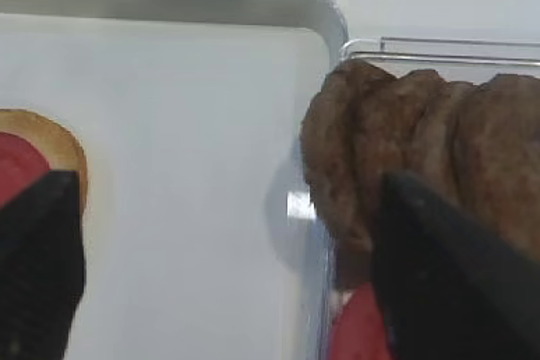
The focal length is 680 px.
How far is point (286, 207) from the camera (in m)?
0.359
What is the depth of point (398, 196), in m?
0.107
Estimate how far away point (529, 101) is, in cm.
31.2
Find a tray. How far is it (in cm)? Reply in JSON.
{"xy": [182, 88], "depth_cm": 39.9}
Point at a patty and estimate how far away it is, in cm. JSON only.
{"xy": [328, 159], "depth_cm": 29.4}
